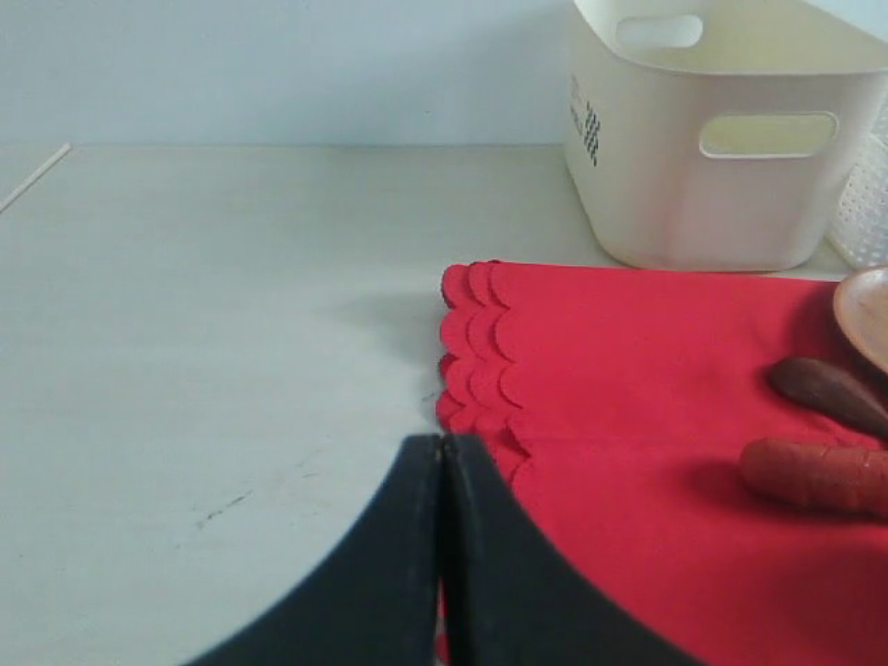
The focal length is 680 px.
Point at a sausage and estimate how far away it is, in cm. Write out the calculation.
Position in the image: (842, 479)
Edges: (811, 508), (819, 444)
Span in the image = sqrt((819 - 811)**2 + (508 - 444)**2) = 64 px
True span ~ 2.9 cm
Depth = focal length * true span / span in the image = 680 * 2.9 / 64 = 30.8 cm
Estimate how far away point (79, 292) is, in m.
0.47
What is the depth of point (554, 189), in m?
0.59
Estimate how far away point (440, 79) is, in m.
0.63
